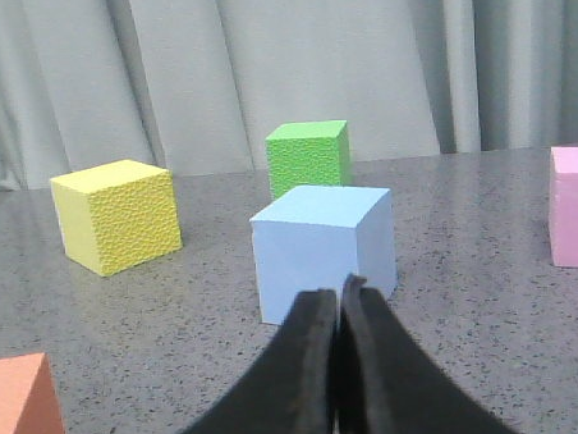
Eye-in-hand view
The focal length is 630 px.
> Say the depth of the spot at pixel (243, 330).
(A) 69 centimetres (B) 34 centimetres
B
> checking depth order, the spot at pixel (533, 379) or the spot at pixel (344, 33) nearer the camera?
(A) the spot at pixel (533, 379) (B) the spot at pixel (344, 33)
A
> Not the pixel distance, the real one: how far is the spot at pixel (127, 44) from the spot at pixel (65, 122)?
(A) 10 centimetres (B) 7 centimetres
A
